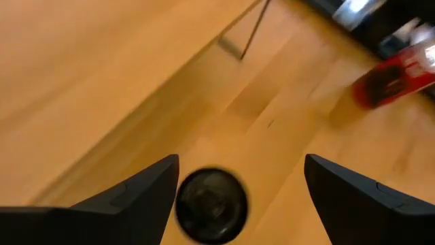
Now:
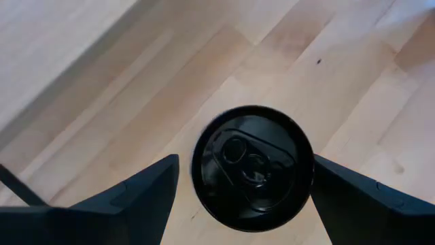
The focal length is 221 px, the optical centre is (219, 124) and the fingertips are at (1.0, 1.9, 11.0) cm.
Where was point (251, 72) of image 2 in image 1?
[218, 132]
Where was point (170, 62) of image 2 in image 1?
[154, 126]
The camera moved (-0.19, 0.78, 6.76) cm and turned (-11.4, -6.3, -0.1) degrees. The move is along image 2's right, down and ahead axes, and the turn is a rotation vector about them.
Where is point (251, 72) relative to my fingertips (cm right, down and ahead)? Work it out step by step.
Match in image 1: (218, 132)
Lens distortion: small
Without the rotation = (218, 132) rotated by (11.4, 6.3, 0.1) degrees = (243, 88)
Disparity in y = 88 − 72 = 16 px
Pixels from centre = 88 − 124 = -36 px
Depth = (focal length × move down − pixels from centre × move ahead) / disparity = (221 × 0.78 − (-36) × 6.76) / 16 = (172.38 − (-243.36)) / 16 = 415.74 / 16 = 26.0 cm
Right of the camera = (x − centre x) × depth / focal length = (251 − 219) × 26.0 / 221 = 3.8 cm
Down from the camera = (y − centre y) × depth / focal length = (72 − 124) × 26.0 / 221 = -6.1 cm
Offset = (right, down, depth) − fingertips = (3.8, -6.1, 26.0) − (1.0, 1.9, 11.0) = (2.8, -8.0, 15.0) cm
Between the fingers? no
